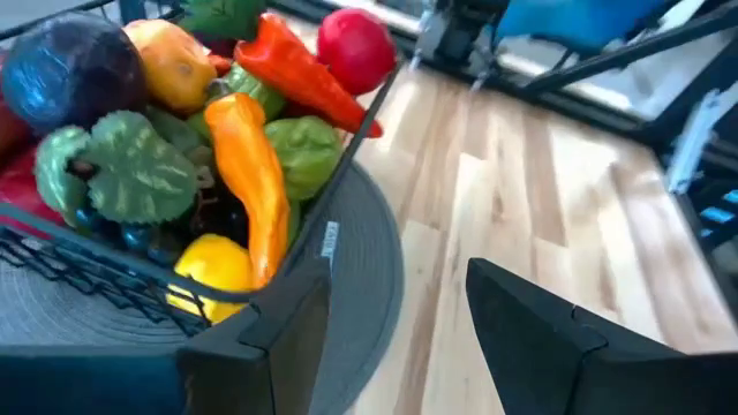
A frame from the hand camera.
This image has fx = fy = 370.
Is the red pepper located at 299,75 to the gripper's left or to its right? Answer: left
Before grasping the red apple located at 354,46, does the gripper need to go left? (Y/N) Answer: Y
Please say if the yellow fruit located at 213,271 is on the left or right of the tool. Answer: left
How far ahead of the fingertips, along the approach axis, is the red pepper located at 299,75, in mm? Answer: ~165 millimetres
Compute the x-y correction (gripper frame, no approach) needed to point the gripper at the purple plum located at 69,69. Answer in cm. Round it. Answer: 14 centimetres to the left, 6 centimetres up
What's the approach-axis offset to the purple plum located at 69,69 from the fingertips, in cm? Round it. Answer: ~8 centimetres
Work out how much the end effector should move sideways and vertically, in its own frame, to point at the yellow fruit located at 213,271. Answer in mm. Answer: 92 millimetres to the left, 40 millimetres down
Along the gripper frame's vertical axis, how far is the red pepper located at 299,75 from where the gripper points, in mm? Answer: 55 millimetres up
